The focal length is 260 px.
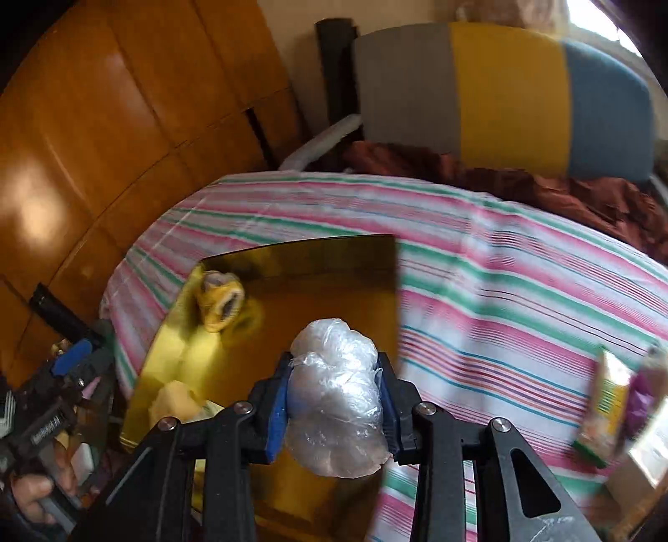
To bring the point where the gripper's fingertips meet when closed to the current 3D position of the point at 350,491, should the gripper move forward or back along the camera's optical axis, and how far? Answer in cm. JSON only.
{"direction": "forward", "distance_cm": 2.8}

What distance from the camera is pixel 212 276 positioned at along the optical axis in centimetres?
29.1

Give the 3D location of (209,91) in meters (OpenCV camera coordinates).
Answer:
(-0.500, -0.817, 0.712)

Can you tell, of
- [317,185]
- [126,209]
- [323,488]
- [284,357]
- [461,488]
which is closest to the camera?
[461,488]

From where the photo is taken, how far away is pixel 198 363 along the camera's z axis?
279 mm

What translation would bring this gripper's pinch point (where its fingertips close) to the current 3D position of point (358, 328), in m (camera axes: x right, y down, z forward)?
(0.024, -0.001, 0.120)

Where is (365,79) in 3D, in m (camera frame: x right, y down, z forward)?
(0.116, -0.759, 0.681)

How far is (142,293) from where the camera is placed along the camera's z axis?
0.438 metres

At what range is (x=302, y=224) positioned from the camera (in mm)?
390

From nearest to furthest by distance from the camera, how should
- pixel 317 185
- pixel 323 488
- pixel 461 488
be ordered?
pixel 461 488 → pixel 323 488 → pixel 317 185

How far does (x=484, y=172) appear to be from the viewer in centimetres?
34.1

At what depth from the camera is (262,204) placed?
1.592 feet

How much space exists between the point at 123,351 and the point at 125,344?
0.67 inches

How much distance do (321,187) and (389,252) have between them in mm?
261

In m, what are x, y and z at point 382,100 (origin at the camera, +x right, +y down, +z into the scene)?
(0.175, -0.678, 0.710)

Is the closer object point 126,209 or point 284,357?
point 284,357

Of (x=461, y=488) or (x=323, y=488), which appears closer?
(x=461, y=488)

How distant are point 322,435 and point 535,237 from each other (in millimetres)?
334

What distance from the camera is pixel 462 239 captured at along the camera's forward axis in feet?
0.918

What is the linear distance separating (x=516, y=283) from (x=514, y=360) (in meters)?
0.089

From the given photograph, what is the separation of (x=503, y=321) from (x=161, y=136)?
1073 millimetres

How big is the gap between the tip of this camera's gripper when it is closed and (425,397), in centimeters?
11.0

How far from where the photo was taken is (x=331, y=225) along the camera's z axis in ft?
1.195

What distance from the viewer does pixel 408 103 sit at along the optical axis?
66.6 centimetres

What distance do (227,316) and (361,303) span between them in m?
0.165

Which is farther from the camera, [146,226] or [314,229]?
[146,226]

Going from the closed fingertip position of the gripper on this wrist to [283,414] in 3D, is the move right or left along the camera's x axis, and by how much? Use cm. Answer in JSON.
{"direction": "left", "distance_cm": 2.0}
